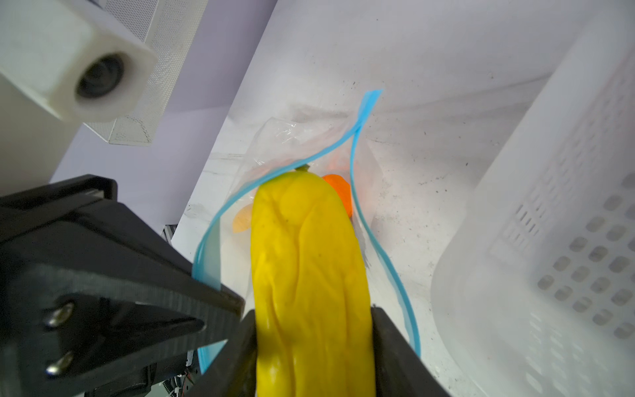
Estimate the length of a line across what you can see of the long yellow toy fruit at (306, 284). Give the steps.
True size ≈ 4.0 cm
Opposite edges: (253, 287), (367, 282)
Size in the image = √((367 − 253)² + (287 − 282)²) = 114 px
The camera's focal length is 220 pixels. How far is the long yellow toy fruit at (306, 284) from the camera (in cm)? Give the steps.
Distance = focal length × true size ÷ size in the image = 220 × 4.0 ÷ 114 = 7.7 cm
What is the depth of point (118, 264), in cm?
8.5
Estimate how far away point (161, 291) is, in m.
0.088
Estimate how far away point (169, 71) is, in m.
0.336
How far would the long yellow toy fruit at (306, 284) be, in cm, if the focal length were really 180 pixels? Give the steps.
Distance = focal length × true size ÷ size in the image = 180 × 4.0 ÷ 114 = 6.3 cm
